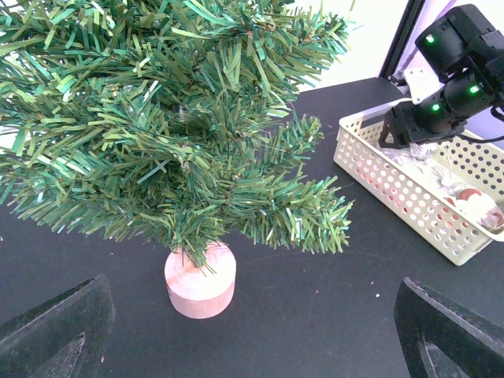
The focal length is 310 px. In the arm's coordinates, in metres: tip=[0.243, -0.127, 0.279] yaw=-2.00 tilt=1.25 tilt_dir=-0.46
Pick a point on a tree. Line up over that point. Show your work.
Tree: at (144, 108)
Spot straight below the gripper: below the picture
Gap right in the picture ~ -0.056 m
Gap up in the picture ~ 0.088 m
Picture right, in the arm's axes = (cos(yaw), sin(yaw)) = (cos(-2.00), sin(-2.00)) = (-0.416, -0.909)
Picture up, in the arm's axes = (-sin(yaw), cos(yaw)) = (0.909, -0.416)
Move = gap right * picture right + gap up * picture up = -0.056 * (-0.416, -0.909) + 0.088 * (0.909, -0.416) = (0.103, 0.014) m
Goal = tip + move = (0.243, -0.127) + (0.103, 0.014) = (0.346, -0.113) m
Length of the move = sqrt(0.103**2 + 0.014**2) = 0.104 m
Lined up already (within 0.02 m)? 0.104 >= 0.02, so no
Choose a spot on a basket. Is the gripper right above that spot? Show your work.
Basket: at (455, 235)
Spot straight below the gripper: below the picture
Gap right in the picture ~ 0.295 m
Gap up in the picture ~ 0.219 m
Picture right, in the arm's axes = (cos(yaw), sin(yaw)) = (cos(-2.00), sin(-2.00)) = (-0.416, -0.909)
Picture up, in the arm's axes = (-sin(yaw), cos(yaw)) = (0.909, -0.416)
Move = gap right * picture right + gap up * picture up = 0.295 * (-0.416, -0.909) + 0.219 * (0.909, -0.416) = (0.076, -0.359) m
Goal = tip + move = (0.243, -0.127) + (0.076, -0.359) = (0.319, -0.486) m
Length of the move = sqrt(0.076**2 + (-0.359)**2) = 0.367 m
Lined up (within 0.02 m)? 0.367 >= 0.02, so no
